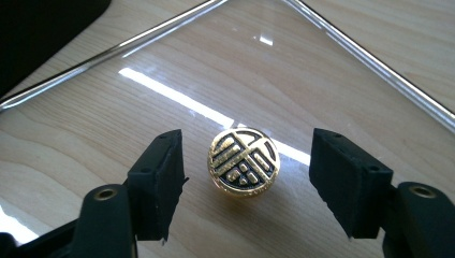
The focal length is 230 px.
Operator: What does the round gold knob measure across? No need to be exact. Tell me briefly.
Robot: The true width of the round gold knob is 3 centimetres.
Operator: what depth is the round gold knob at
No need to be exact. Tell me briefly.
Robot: In this image, the depth of the round gold knob is roughly 11 centimetres.
